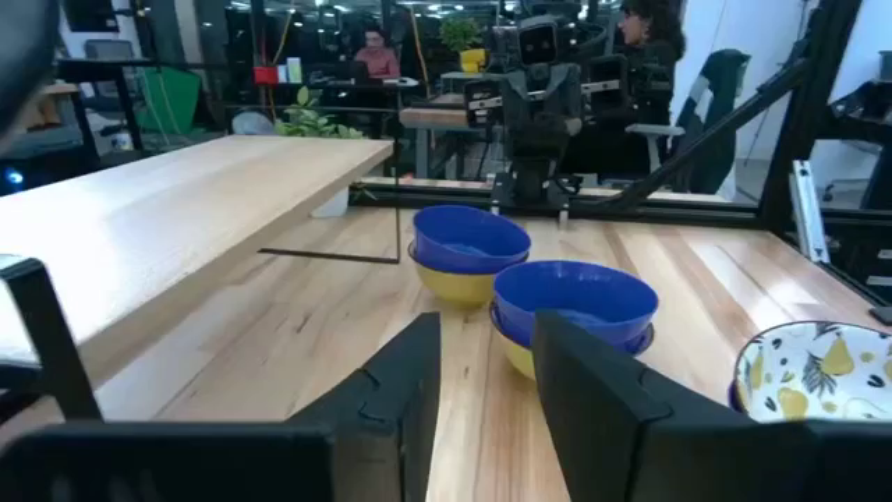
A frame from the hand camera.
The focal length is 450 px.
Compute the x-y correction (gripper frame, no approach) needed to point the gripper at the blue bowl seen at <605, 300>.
right by 117 mm, down by 105 mm
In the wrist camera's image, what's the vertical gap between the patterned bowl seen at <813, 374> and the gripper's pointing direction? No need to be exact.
down by 120 mm
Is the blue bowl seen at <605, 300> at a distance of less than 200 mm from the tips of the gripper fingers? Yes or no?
no
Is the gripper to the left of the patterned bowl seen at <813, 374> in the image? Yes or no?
yes
